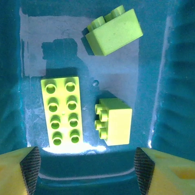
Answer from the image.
Query: how far is the flat lime plate at (61, 112) off the gripper centerline, left or right in cm? Positive means right.
Result: -2.2
Query: How far is it, along the gripper's heading, from the fingertips to the flat lime plate at (61, 112) in cm?
Result: 4.9
